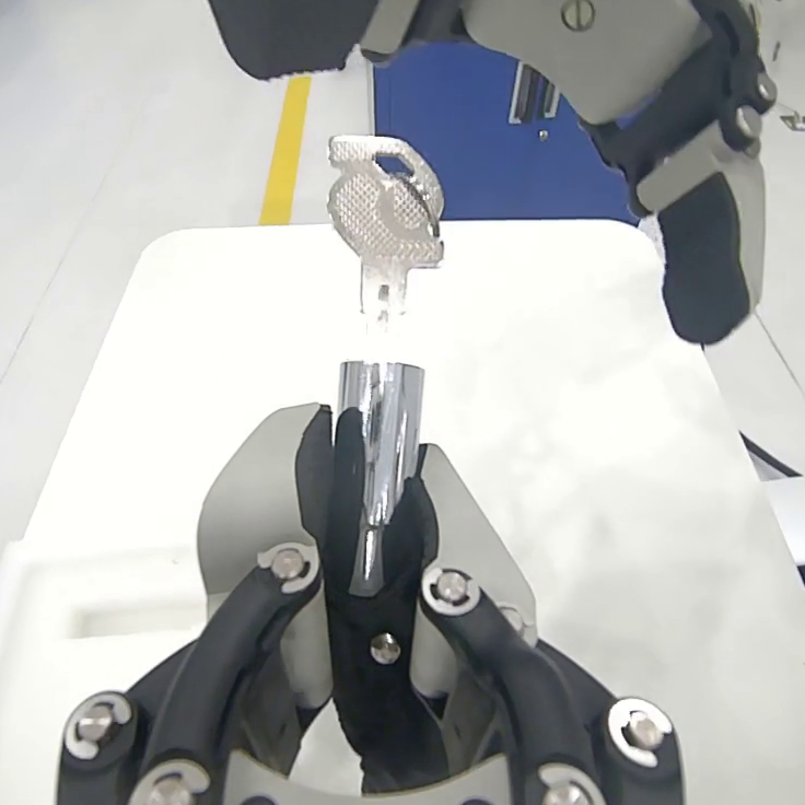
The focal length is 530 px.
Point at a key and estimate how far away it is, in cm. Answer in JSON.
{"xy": [385, 213], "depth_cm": 11.7}
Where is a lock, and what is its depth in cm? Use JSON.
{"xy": [382, 416], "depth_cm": 10.8}
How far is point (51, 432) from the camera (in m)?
1.226
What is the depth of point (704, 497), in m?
0.412
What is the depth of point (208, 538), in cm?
9.6
